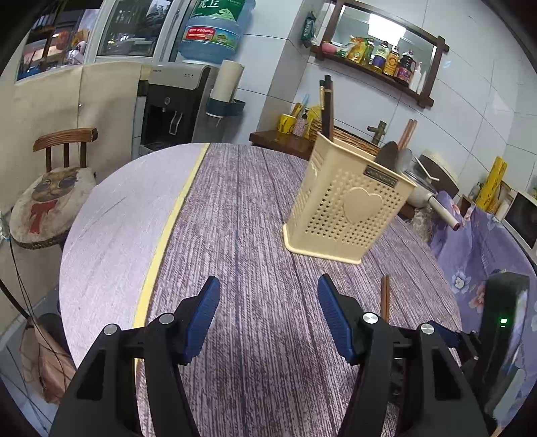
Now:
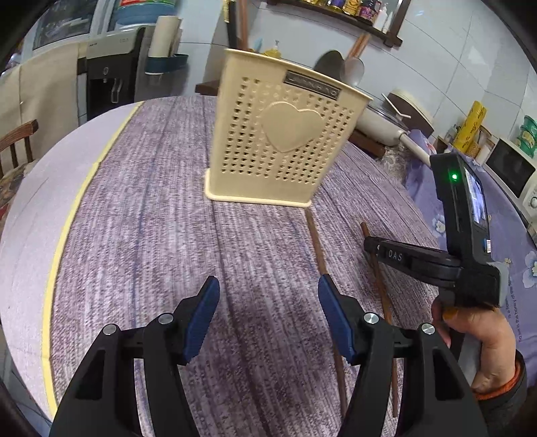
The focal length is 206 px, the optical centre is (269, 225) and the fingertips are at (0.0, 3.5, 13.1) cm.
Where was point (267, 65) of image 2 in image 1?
[355, 160]
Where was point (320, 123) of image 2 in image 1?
[380, 204]
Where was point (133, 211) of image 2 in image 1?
[228, 251]
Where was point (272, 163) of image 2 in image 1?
[341, 230]
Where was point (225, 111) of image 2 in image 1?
[320, 189]
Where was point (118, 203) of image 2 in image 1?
[212, 241]
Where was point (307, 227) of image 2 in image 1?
[359, 280]
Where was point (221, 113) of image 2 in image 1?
[317, 190]
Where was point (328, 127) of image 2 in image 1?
[384, 207]
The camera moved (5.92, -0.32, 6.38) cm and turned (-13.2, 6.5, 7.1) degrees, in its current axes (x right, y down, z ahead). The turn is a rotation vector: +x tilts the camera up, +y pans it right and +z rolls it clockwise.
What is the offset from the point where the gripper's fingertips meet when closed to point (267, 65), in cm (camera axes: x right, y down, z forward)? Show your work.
Same point in image 1: (355, 160)
Lens distortion: too large to triangulate
Depth ~ 11.9 cm
Right of the camera ~ -0.1 cm
Down from the camera ~ -11.9 cm
From the fingertips = (right, down, depth) - fingertips = (-0.1, -11.9, 11.9) - (0.0, 3.5, 13.1) = (-0.1, -15.4, -1.2) cm
Between the fingers? no
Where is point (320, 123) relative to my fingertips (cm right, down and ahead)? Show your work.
Same point in image 1: (380, 204)
Lens distortion: too large to triangulate
Depth ~ 16.6 cm
Right of the camera ~ 4.6 cm
Down from the camera ~ -9.2 cm
From the fingertips = (right, down, depth) - fingertips = (4.6, -9.2, 16.6) - (0.0, 3.5, 13.1) = (4.6, -12.7, 3.5) cm
Between the fingers? no
